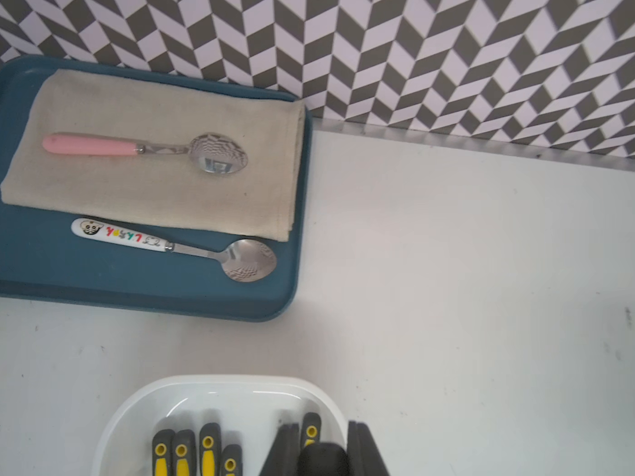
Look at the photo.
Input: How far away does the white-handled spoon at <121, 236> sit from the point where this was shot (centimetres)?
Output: The depth is 27.8 centimetres.
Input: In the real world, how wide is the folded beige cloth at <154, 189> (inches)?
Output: Around 5.6 inches, I'd say.
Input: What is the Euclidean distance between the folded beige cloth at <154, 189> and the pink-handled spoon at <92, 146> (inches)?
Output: Roughly 2.8 inches.
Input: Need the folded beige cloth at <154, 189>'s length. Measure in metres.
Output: It's about 0.267 metres long.
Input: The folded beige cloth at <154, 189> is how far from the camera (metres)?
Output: The camera is 0.294 metres from the folded beige cloth at <154, 189>.
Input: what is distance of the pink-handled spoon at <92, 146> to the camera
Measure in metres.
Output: That's 0.292 metres.
